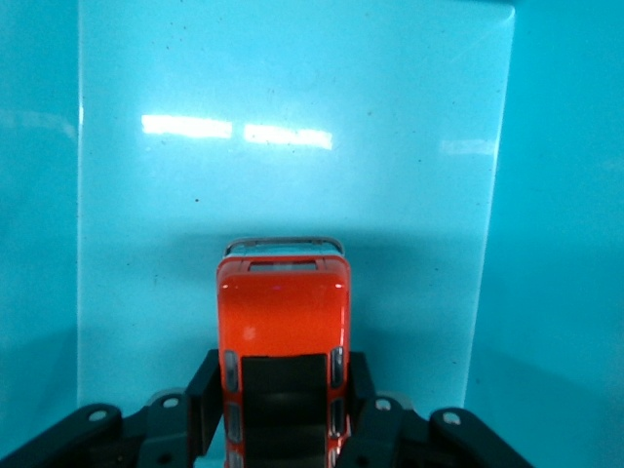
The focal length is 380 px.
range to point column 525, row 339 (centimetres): 18
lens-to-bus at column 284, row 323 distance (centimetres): 13
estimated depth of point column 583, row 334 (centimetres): 15
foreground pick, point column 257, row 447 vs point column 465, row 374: point column 257, row 447
